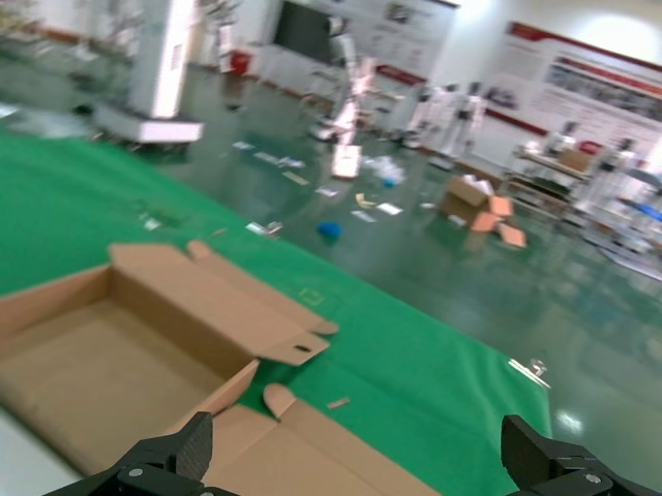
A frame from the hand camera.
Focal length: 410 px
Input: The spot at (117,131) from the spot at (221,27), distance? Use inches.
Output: about 42.3 in
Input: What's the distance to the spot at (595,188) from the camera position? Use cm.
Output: about 543.8 cm
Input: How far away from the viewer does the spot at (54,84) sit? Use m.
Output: about 3.772 m
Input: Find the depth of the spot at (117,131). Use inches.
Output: about 113.6 in
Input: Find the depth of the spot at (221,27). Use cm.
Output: about 293.9 cm
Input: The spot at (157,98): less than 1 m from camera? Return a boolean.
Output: false
